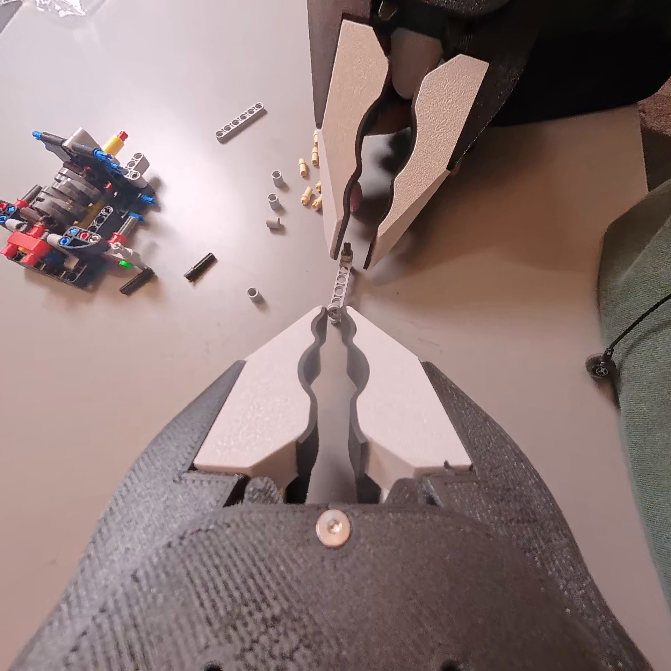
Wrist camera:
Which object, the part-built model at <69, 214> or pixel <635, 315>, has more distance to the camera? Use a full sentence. In terms of distance to the camera, between the part-built model at <69, 214> and pixel <635, 315> the larger belongs to the part-built model at <69, 214>.
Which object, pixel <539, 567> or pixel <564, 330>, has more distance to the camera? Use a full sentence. In terms of distance to the camera, between pixel <539, 567> and pixel <564, 330> the larger belongs to pixel <564, 330>.
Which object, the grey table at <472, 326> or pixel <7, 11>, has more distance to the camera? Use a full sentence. In terms of distance to the camera, between the grey table at <472, 326> and pixel <7, 11> the larger belongs to pixel <7, 11>.
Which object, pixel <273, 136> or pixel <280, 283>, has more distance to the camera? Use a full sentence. In terms of distance to the camera, between pixel <273, 136> and pixel <280, 283> the larger belongs to pixel <273, 136>.
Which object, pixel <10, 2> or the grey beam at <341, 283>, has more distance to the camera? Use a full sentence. In terms of distance to the camera, between pixel <10, 2> and the grey beam at <341, 283> the larger belongs to pixel <10, 2>.
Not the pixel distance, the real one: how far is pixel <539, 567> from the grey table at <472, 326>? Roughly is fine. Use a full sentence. The grey table at <472, 326> lies at a distance from pixel <539, 567> of about 144 mm.
